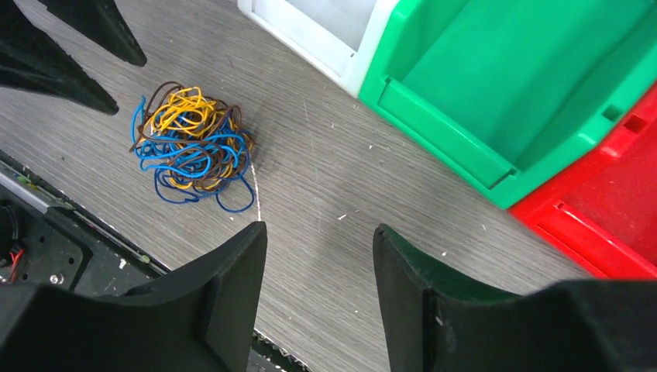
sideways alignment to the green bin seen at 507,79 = right 133 mm
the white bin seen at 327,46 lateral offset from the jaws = right 5 mm
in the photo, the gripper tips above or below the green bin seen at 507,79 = below
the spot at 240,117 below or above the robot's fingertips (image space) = above
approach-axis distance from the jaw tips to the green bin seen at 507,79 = 128 mm
